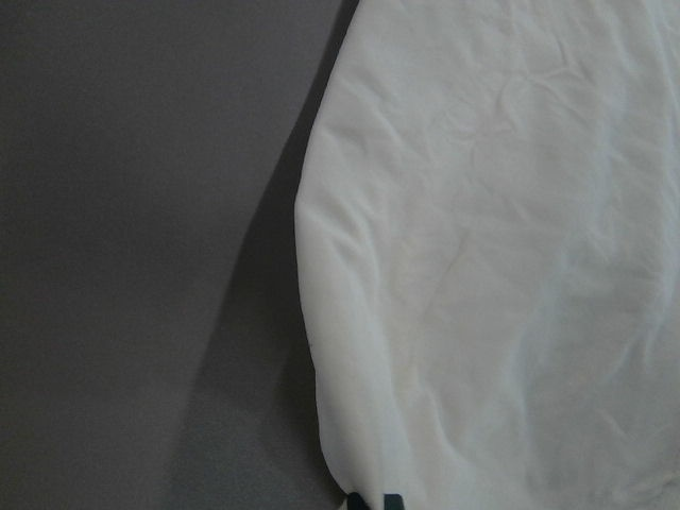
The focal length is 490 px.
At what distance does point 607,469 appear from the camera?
26.4 cm

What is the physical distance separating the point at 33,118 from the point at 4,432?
0.348 feet

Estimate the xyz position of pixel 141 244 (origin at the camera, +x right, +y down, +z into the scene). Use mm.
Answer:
(-72, -5, 180)

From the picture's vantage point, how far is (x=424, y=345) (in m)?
0.220

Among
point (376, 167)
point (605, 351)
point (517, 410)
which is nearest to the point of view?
point (376, 167)

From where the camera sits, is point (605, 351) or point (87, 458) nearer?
point (87, 458)

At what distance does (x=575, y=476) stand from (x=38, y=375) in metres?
0.252

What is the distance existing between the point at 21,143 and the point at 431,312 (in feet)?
0.560

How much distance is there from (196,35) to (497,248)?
160 mm

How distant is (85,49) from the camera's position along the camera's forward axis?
173mm

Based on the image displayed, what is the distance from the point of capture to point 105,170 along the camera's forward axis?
0.576 ft

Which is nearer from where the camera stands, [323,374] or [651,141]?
[323,374]

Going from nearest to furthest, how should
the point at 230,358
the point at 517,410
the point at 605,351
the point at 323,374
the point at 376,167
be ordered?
the point at 323,374 < the point at 230,358 < the point at 376,167 < the point at 517,410 < the point at 605,351

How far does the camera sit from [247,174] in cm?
19.4

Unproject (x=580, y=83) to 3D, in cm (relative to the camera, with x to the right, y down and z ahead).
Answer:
(12.4, -9.0, 25.5)

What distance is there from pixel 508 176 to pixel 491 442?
0.127 metres

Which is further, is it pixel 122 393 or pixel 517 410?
pixel 517 410

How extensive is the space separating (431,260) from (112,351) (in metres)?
0.135

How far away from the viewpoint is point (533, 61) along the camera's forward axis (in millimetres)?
244

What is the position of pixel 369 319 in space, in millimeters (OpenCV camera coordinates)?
(12, 25, 203)

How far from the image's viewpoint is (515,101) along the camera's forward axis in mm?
240

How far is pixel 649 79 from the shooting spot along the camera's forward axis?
272 mm

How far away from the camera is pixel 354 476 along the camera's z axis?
0.157 metres
